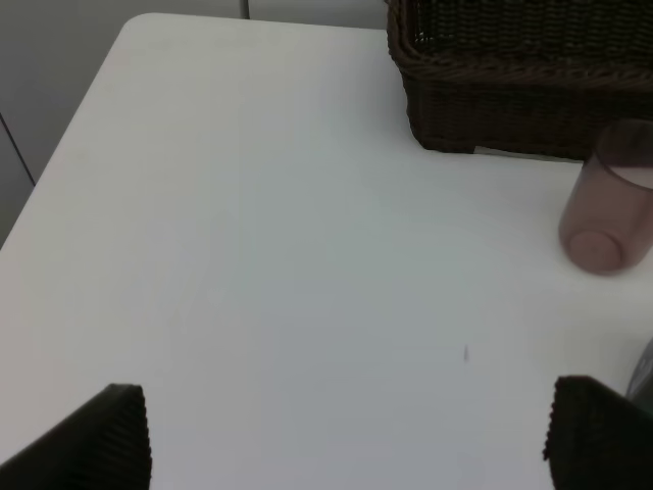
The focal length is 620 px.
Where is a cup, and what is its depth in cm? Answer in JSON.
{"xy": [609, 218], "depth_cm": 41.3}
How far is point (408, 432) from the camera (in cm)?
38.1
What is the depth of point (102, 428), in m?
0.10
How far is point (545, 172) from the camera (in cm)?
52.6
